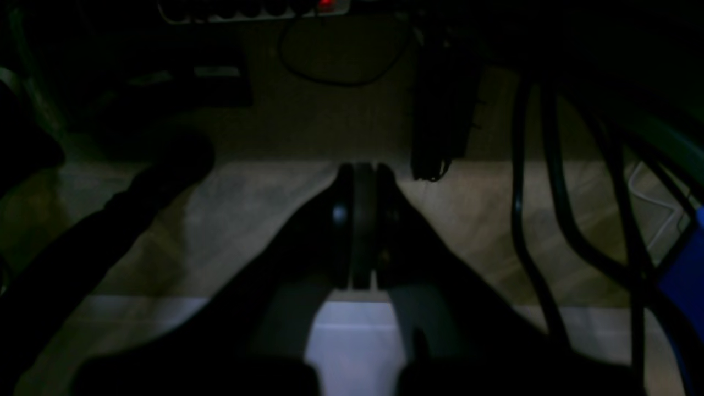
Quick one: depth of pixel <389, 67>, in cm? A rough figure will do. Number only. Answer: 65
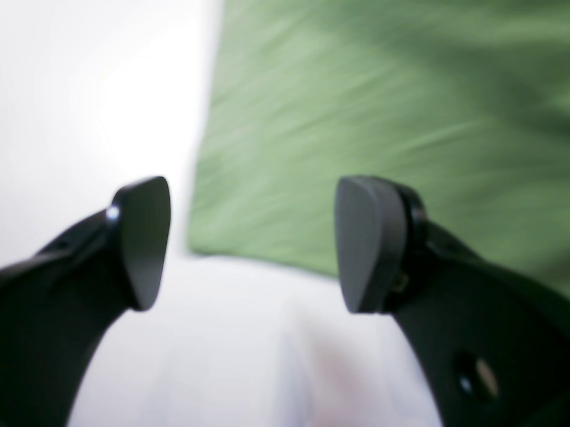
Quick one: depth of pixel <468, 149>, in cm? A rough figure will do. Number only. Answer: 19
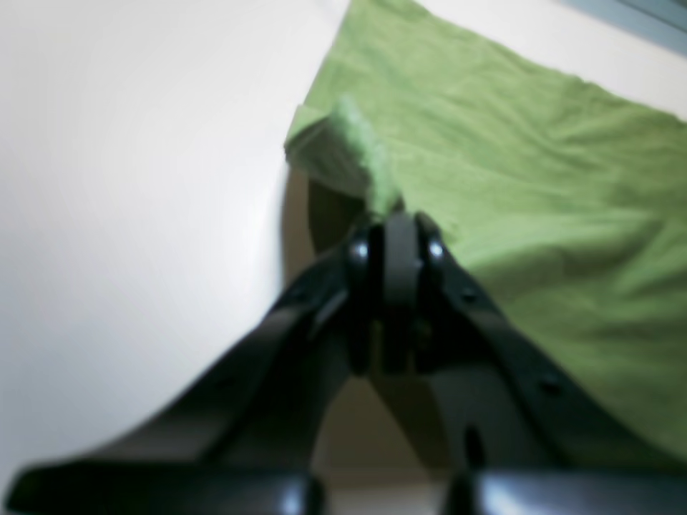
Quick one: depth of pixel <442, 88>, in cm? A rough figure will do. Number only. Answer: 31
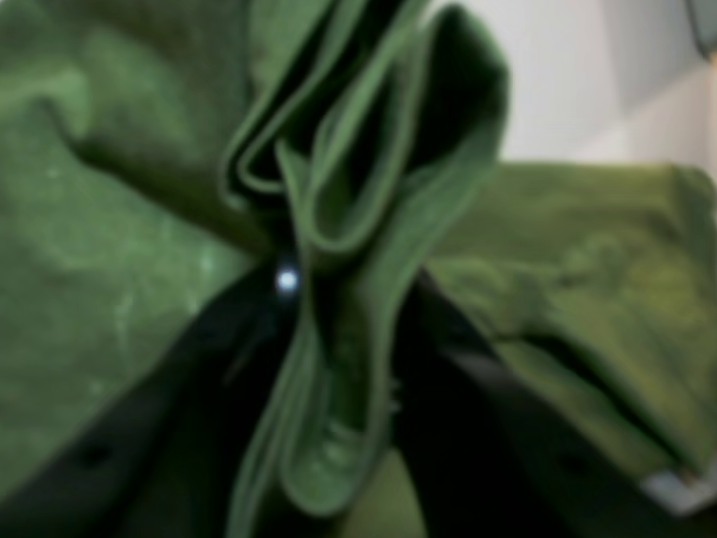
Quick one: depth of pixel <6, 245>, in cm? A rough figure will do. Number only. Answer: 16
